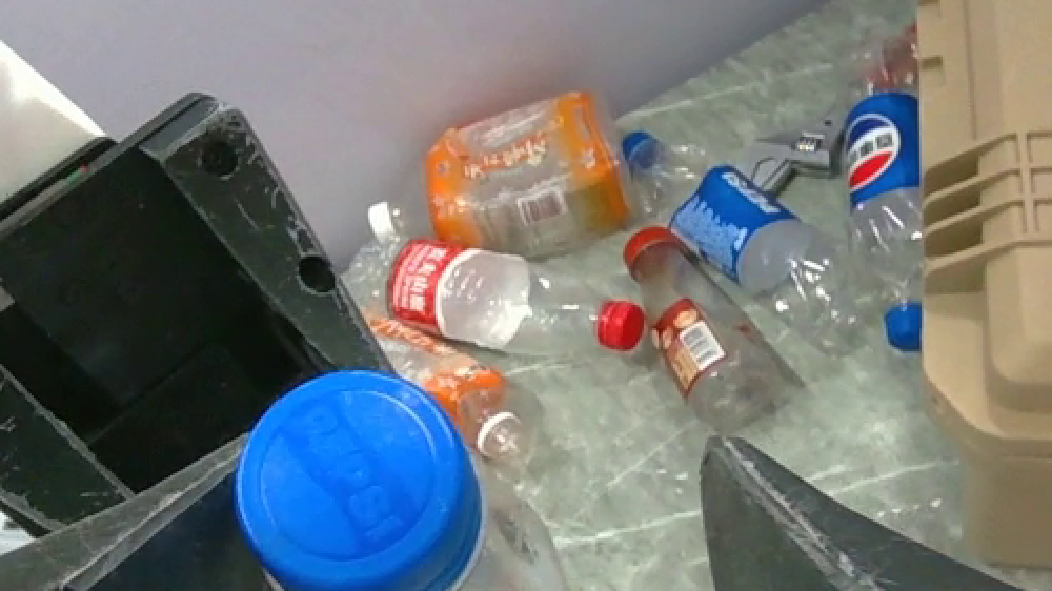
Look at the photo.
Would tapping the blue label at column 726, row 209 from the right move it closer to the middle of the image?

yes

For the longest reach from an image edge to the blue label at column 726, row 209, should the arm enter from the right or left edge?

left

